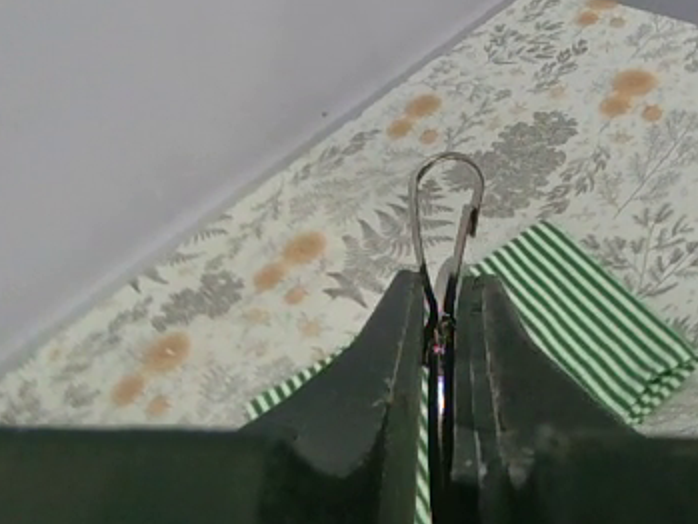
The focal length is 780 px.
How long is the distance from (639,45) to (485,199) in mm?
271

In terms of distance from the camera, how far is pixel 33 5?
63.8cm

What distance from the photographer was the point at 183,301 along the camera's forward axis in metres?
0.726

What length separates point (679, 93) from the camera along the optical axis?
71.2 cm

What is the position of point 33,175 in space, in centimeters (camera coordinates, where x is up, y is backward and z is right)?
(7.6, -70.2, -26.7)

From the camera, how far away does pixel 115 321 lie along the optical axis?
2.412 feet

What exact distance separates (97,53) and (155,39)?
5.3cm

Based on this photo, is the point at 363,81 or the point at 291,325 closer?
the point at 291,325

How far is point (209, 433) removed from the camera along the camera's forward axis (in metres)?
0.036

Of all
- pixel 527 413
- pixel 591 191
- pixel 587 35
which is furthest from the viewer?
pixel 587 35

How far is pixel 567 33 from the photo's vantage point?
0.839 m

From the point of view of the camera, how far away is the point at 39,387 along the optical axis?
709 millimetres

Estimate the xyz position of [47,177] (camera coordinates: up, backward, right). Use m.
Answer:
(0.075, -0.710, -0.259)

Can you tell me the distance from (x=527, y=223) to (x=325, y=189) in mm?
214

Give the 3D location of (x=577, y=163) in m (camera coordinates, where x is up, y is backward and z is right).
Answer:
(0.090, -0.689, 0.209)

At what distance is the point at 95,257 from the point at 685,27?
2.119ft

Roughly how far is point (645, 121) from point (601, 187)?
9.8 centimetres

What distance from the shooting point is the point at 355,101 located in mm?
873

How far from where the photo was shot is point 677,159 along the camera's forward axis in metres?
0.654

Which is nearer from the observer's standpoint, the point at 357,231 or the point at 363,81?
the point at 357,231

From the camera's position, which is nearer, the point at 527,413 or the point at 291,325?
the point at 527,413

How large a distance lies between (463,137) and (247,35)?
0.233 meters

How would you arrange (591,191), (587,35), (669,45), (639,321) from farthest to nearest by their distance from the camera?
(587,35) → (669,45) → (591,191) → (639,321)
